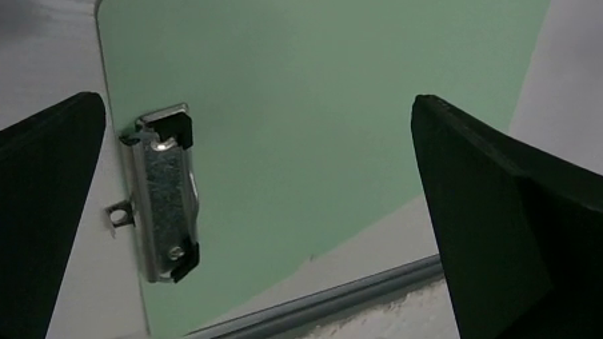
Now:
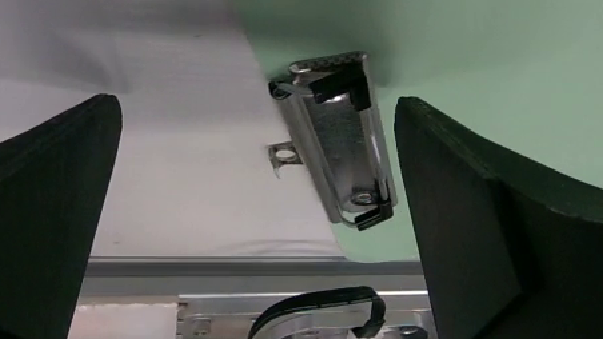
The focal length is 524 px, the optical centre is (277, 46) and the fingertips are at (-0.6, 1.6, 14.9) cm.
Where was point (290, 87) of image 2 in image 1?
[138, 134]
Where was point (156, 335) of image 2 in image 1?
out of view
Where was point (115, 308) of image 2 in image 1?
out of view
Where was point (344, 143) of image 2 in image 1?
[167, 192]
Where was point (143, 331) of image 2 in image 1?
out of view
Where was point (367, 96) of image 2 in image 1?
[190, 137]
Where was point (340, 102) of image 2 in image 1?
[169, 148]
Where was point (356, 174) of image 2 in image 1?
[172, 226]
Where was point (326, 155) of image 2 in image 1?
[152, 207]
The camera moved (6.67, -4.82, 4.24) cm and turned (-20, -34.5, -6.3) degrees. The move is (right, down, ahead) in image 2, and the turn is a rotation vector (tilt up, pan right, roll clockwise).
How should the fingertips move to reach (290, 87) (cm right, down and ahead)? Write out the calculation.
Match in image 1: (138, 134)
Lens distortion: small
Corrected for the turn = (138, 134) rotated by (20, 34.5, 6.3) degrees = (469, -54)
Shift in x = 469 − 290 = 179 px
Pixels from centre = 469 − 277 = 192 px
Depth = (focal length × move right − pixels from centre × move ahead) / shift = (524 × 6.67 − 192 × 4.24) / 179 = (3495.08 − 814.08) / 179 = 2681 / 179 = 15.0 cm
Right of the camera = (x − centre x) × depth / focal length = (290 − 277) × 15.0 / 524 = 0.4 cm
Down from the camera = (y − centre y) × depth / focal length = (87 − 46) × 15.0 / 524 = 1.2 cm
From the fingertips = (right, down, depth) − fingertips = (0.4, 1.2, 15.0) − (-0.6, 1.6, 14.9) = (1.0, -0.4, 0.1) cm
Between the fingers? yes
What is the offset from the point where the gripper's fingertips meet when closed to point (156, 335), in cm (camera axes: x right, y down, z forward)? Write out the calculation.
Match in image 1: out of view, so can't triangulate
Depth by eye ≈ 30.5 cm
Right of the camera ≈ -7.1 cm
Down from the camera ≈ 17.0 cm
From the fingertips = (right, down, depth) − fingertips = (-7.1, 17.0, 30.5) − (-0.6, 1.6, 14.9) = (-6.5, 15.4, 15.6) cm
Between the fingers? no
